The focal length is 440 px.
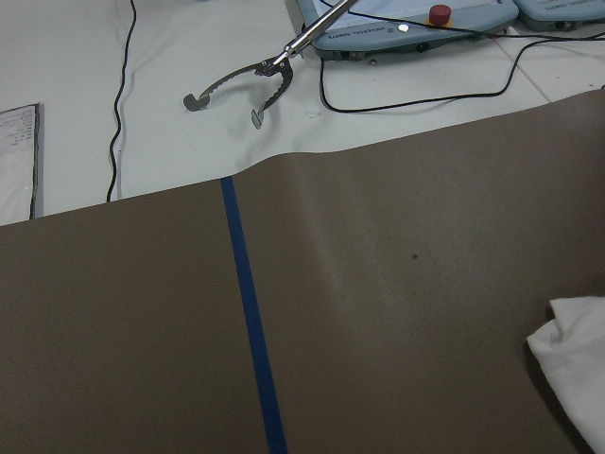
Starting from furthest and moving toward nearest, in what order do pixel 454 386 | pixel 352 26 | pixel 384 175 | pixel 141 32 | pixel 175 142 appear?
pixel 141 32
pixel 352 26
pixel 175 142
pixel 384 175
pixel 454 386

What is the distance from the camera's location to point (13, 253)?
1.104ft

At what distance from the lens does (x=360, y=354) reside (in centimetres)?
27.5

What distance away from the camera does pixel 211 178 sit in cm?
51.2

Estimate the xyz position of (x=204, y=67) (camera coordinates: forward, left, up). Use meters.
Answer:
(0.639, 0.143, 0.235)

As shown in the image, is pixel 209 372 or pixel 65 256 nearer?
pixel 209 372

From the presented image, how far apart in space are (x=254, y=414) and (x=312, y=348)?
52 millimetres

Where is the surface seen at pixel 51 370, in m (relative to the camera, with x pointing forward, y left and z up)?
(0.281, 0.161, -0.090)

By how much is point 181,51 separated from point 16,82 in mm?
247

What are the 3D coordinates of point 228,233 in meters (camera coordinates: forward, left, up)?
(0.335, 0.057, -0.003)

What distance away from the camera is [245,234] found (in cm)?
33.3

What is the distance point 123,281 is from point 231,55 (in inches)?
17.62

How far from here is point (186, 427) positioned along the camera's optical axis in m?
0.256

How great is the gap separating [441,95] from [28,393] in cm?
53.8

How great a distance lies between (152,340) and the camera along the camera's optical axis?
0.289 metres

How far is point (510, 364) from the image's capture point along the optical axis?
0.266m

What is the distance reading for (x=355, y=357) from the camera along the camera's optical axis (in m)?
0.273

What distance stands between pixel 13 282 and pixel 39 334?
5.3 cm

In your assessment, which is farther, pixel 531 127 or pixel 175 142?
pixel 175 142

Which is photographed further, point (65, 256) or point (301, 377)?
point (65, 256)

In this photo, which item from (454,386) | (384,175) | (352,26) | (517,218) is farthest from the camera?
(352,26)

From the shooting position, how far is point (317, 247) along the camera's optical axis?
12.68 inches

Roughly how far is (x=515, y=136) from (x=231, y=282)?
0.876 ft
